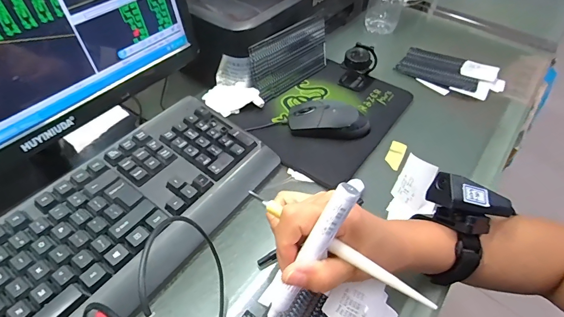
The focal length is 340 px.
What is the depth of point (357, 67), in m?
0.532
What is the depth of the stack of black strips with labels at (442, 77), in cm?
59.0
